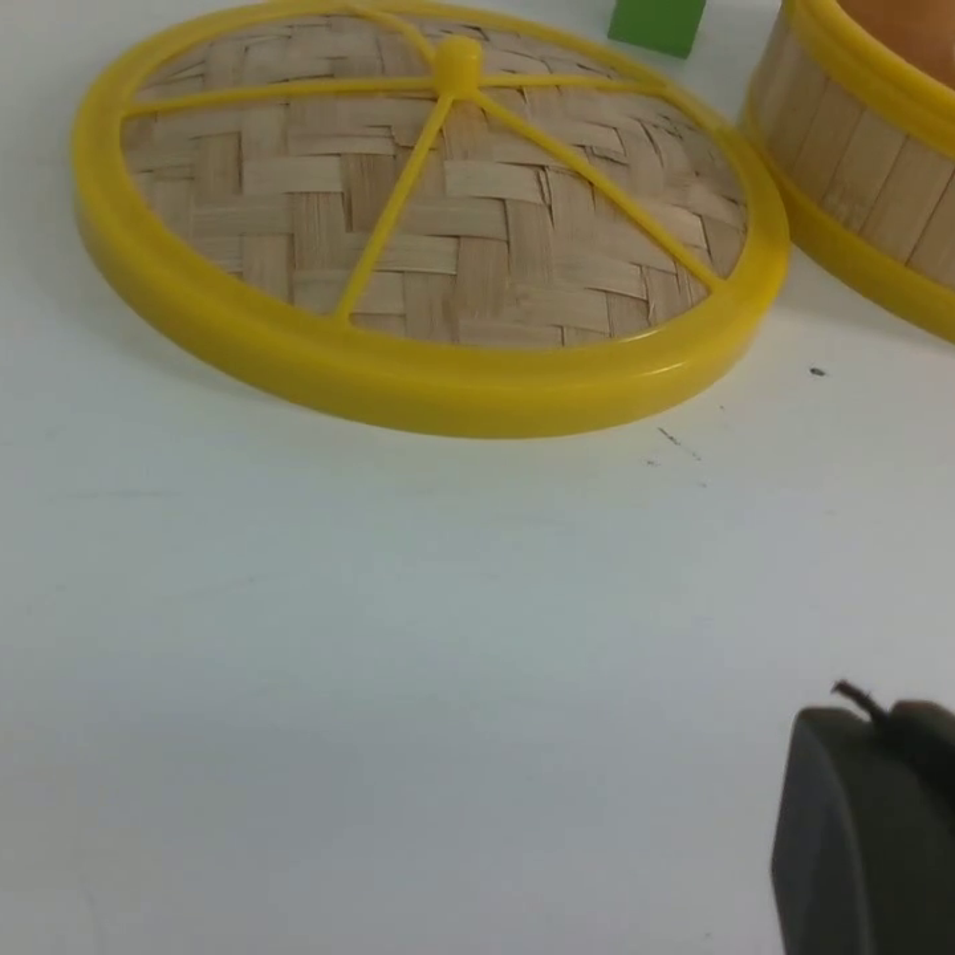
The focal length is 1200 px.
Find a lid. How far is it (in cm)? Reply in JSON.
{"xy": [451, 210], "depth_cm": 33.0}
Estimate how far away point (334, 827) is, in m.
0.224
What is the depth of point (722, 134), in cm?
40.5
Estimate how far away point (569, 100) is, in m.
0.377
